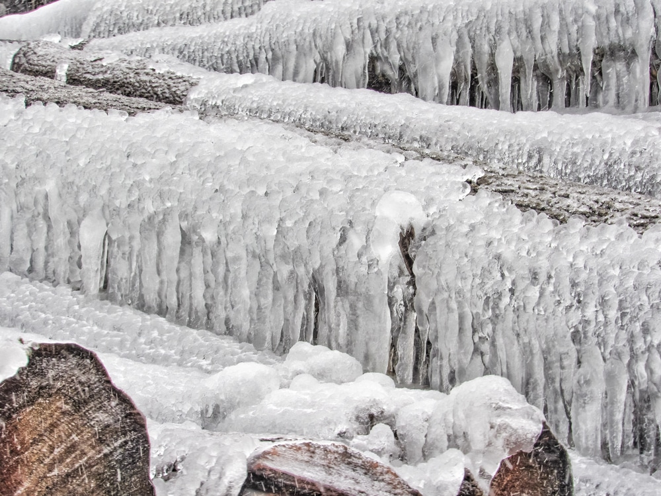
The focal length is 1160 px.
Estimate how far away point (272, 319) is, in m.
4.477
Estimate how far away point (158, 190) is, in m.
4.646
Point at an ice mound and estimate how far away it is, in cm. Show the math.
Position in the image: (322, 364)
Opposite edges: (287, 356), (362, 372)
Size in pixels = sqrt((362 - 287)**2 + (372 - 356)**2) = 77 px
Physical size ~ 27.0 cm
Depth = focal length * physical size / size in pixels = 1160 * 27.0 / 77 = 406.8 cm
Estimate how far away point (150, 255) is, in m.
4.698
